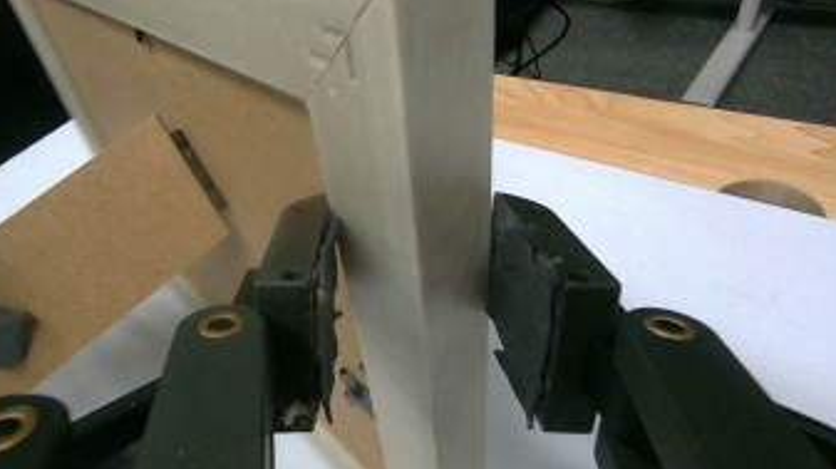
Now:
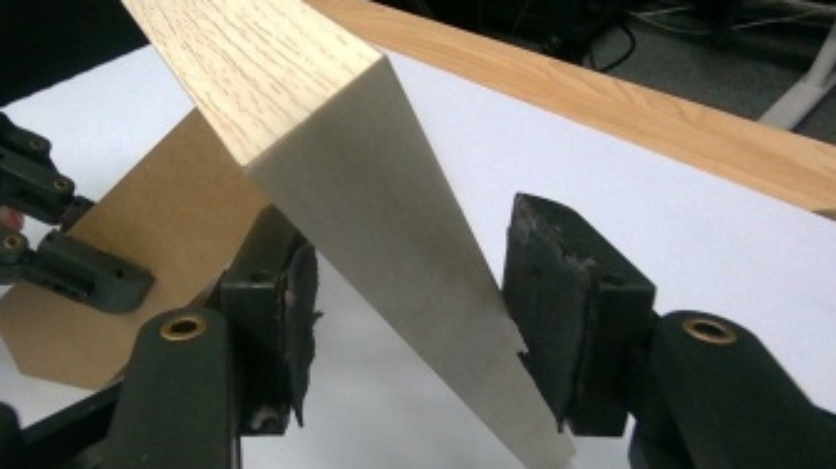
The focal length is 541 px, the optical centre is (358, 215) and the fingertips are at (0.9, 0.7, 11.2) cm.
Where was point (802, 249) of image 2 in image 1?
[711, 233]
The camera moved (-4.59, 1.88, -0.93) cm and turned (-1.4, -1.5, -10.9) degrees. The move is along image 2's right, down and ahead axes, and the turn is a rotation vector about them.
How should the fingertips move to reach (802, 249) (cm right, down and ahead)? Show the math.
Match in image 1: (711, 233)
Lens distortion: small
Without the rotation = (711, 233) rotated by (1.4, 1.5, 10.9) degrees = (722, 289)
Parallax in x = 722 - 802 = -80 px
Pixels from centre = 722 - 358 = 364 px
Depth = (focal length · move right - pixels from centre · move ahead) / parallax = (541 · (-4.59) - 364 · (-0.93)) / (-80) = (-2483.19 - (-338.52)) / (-80) = -2144.67 / (-80) = 26.8 cm
Right of the camera ≈ 22.2 cm
Down from the camera ≈ 1.7 cm
From the fingertips = (right, down, depth) - fingertips = (22.2, 1.7, 26.8) - (0.9, 0.7, 11.2) = (21.3, 1.0, 15.6) cm
Between the fingers? no
